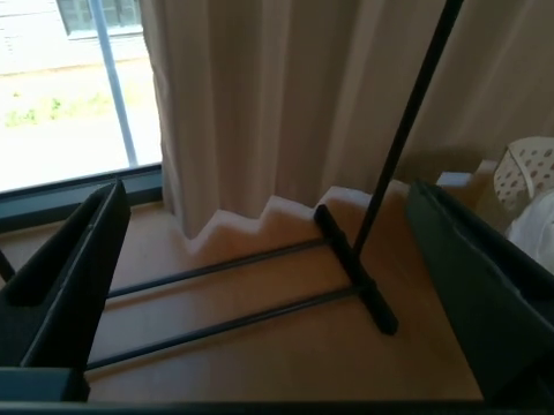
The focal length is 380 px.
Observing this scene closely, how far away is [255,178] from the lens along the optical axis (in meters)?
0.990

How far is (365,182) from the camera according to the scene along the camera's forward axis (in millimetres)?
1200

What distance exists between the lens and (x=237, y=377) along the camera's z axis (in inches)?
33.12

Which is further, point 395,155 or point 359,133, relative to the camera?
point 359,133

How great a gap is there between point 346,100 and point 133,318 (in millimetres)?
737

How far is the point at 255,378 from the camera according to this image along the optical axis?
0.844 metres

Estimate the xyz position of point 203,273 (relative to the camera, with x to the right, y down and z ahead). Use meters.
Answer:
(-0.198, 0.178, 1.003)

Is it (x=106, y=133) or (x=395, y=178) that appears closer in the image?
(x=106, y=133)

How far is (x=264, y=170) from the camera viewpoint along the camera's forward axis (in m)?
1.003

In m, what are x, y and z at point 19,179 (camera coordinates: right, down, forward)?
(-0.757, -0.083, 1.041)

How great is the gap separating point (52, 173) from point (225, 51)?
26.67 inches

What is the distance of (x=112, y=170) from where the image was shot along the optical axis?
1.138 m

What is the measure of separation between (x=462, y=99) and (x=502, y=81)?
12.1 centimetres

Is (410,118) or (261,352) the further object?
(261,352)

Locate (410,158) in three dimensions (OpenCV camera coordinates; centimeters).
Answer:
(40.5, -15.1, 120.7)

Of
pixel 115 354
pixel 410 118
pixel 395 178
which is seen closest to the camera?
pixel 410 118

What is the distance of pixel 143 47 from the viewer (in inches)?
36.30

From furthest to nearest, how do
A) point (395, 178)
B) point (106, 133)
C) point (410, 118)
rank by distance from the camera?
point (395, 178) → point (106, 133) → point (410, 118)

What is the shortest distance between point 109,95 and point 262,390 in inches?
32.59

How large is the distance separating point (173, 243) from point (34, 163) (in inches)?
18.29

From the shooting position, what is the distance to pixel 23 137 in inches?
37.91

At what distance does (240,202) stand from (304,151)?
223 millimetres

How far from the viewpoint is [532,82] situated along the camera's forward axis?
3.686ft
